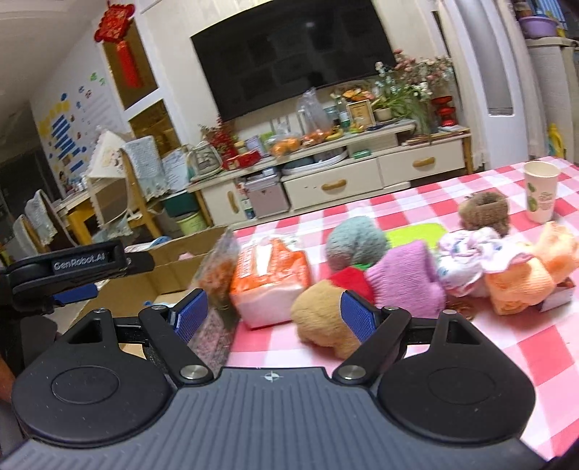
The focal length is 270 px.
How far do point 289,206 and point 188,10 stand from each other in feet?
4.915

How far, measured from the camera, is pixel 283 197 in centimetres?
142.8

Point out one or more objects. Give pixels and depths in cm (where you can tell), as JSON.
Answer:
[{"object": "tan plush", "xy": [322, 322], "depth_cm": 21.6}, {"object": "box", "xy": [174, 260]}, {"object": "paper cup", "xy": [539, 192]}, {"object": "grey-green knit ball", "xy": [355, 242]}, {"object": "brown scrunchie", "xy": [485, 213]}, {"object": "orange tissue pack", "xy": [271, 282]}]

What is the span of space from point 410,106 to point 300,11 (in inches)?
31.64

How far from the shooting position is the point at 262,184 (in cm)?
142.1

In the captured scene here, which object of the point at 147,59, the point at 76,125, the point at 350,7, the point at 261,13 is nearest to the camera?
the point at 350,7

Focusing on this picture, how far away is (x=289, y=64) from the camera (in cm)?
131.3

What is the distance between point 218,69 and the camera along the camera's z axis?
141.9 centimetres

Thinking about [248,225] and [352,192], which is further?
[248,225]

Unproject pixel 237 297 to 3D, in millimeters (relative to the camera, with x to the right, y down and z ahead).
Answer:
(-39, 74, 278)

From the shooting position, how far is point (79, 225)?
1.431 metres

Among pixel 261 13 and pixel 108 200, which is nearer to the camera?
pixel 261 13

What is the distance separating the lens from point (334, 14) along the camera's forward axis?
109.9cm

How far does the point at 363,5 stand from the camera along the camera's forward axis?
102.3 centimetres

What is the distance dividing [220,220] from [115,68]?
5.071ft

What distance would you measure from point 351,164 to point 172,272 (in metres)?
1.087

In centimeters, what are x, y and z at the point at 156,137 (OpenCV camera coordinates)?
(-88.3, -67.6, 181.3)

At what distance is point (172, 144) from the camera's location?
180.5cm
